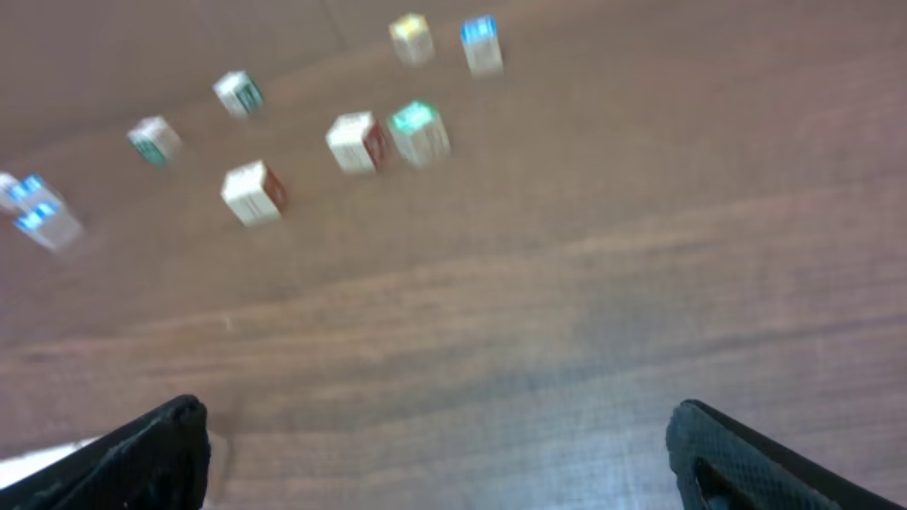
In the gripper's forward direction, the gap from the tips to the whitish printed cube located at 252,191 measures 24.6cm.
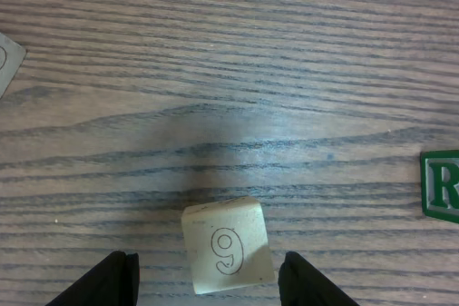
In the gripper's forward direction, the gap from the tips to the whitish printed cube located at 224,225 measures 1.9cm.
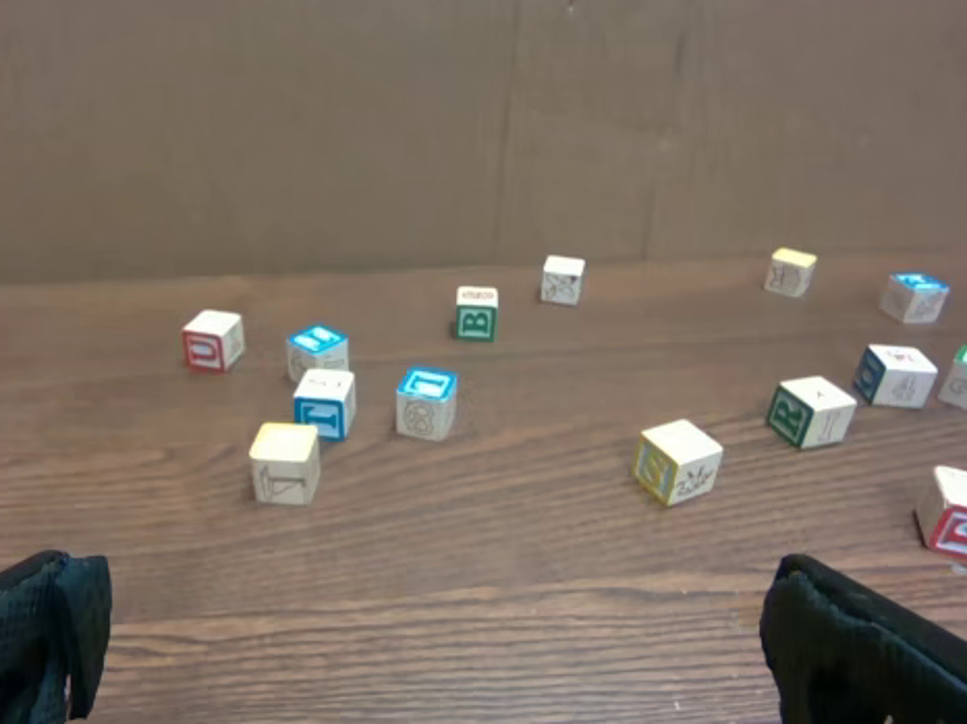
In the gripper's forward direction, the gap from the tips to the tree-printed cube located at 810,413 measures 26.0cm.
